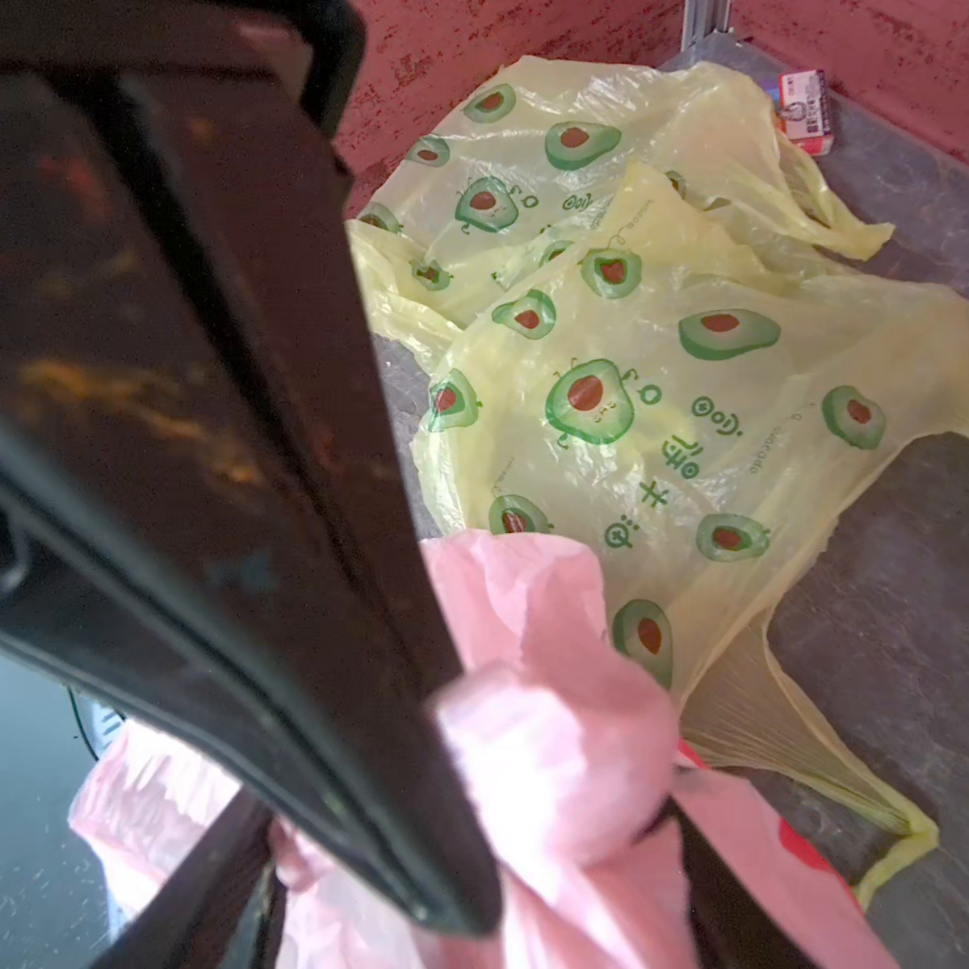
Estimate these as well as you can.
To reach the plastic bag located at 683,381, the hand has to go right.
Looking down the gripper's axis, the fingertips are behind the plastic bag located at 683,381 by 31.9 centimeters.
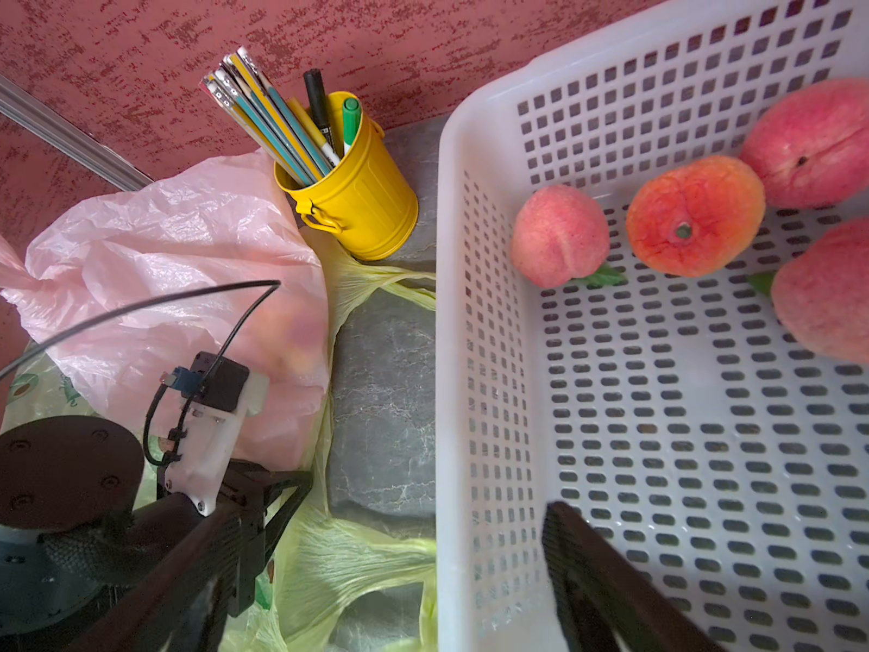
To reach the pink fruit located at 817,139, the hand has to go right.
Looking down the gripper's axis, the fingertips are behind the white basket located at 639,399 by 13.0 centimeters.
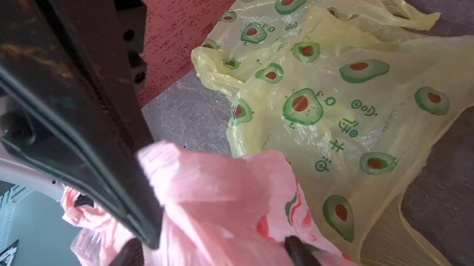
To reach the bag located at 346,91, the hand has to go right.
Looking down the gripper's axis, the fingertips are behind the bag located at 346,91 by 29.4 centimeters.
